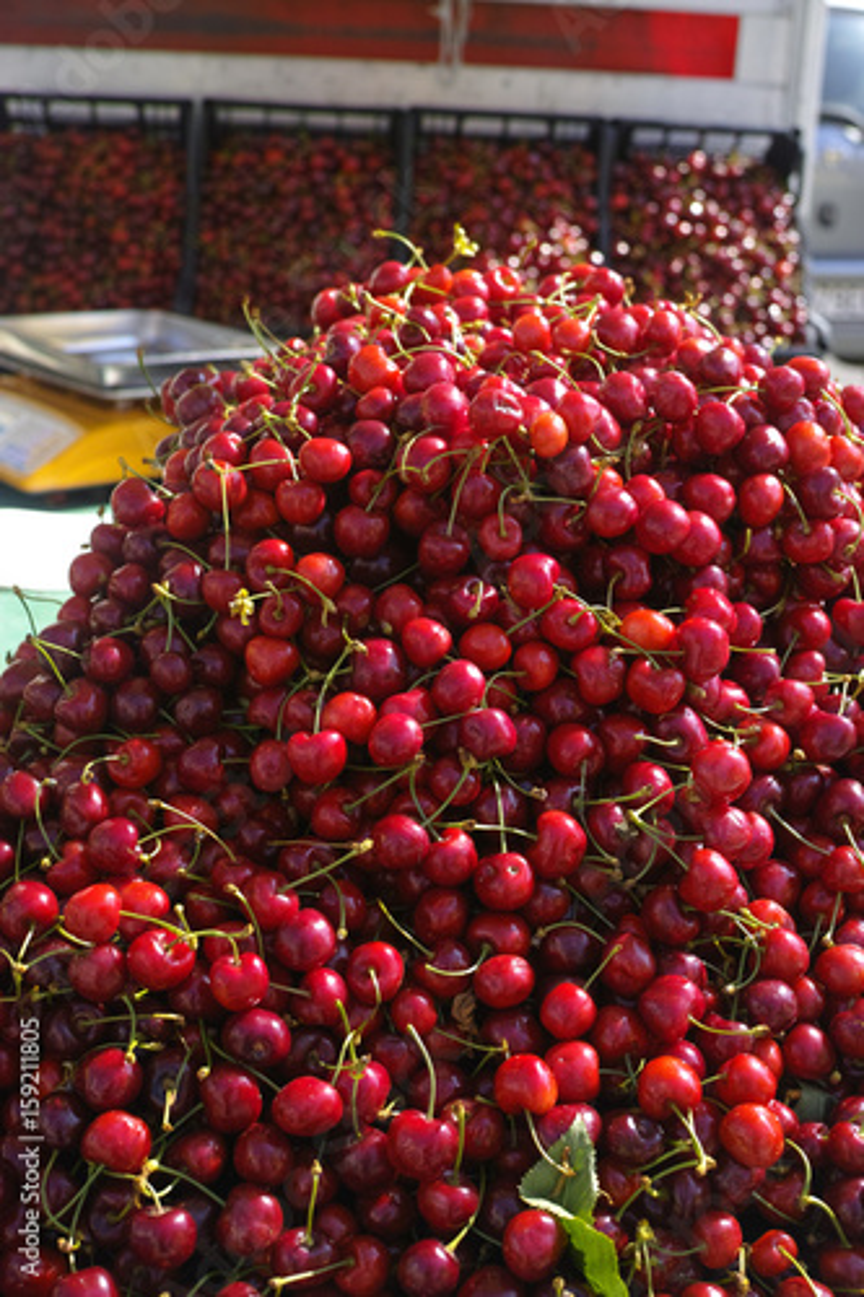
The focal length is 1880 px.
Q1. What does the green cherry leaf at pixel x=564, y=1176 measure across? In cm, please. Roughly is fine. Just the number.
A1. 4

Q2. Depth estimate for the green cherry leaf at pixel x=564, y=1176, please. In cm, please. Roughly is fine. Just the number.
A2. 72

